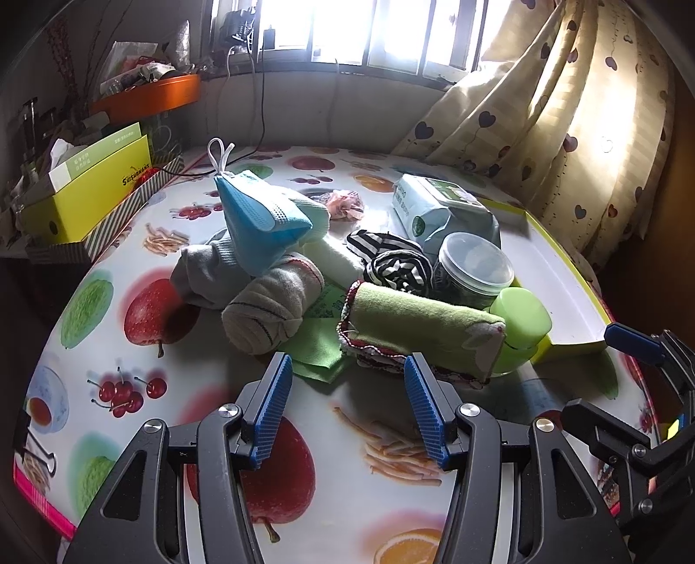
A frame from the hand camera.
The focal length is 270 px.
Need depth of the flat green cloth @ [317, 347] from the camera.
A. 7.4in
B. 4.6in
=> A. 7.4in
Find the depth of the empty yellow-rimmed tray @ [560, 286].
A. 11.5in
B. 18.1in
=> A. 11.5in
How far is the striped black-and-white cloth @ [395, 265] from where the picture was taken?
A. 18.2in
B. 38.1in
C. 8.7in
=> C. 8.7in
does the camera sit more than 10in from the rolled green towel @ [417, 334]
A. Yes
B. No
=> B. No
Distance from camera: which is greater, the blue face mask @ [256, 221] or pixel [551, 146]?
A. pixel [551, 146]
B. the blue face mask @ [256, 221]
=> A. pixel [551, 146]
Depth of pixel [390, 238] from the viewer?
A. 9.6in
B. 5.9in
C. 15.8in
D. 3.6in
=> A. 9.6in
How far off is pixel [545, 142] from whoever took this picture?
A. 7.2in
B. 11.9in
C. 19.5in
D. 32.1in
=> C. 19.5in
depth of pixel [514, 140]
A. 19.7in
B. 41.7in
=> A. 19.7in
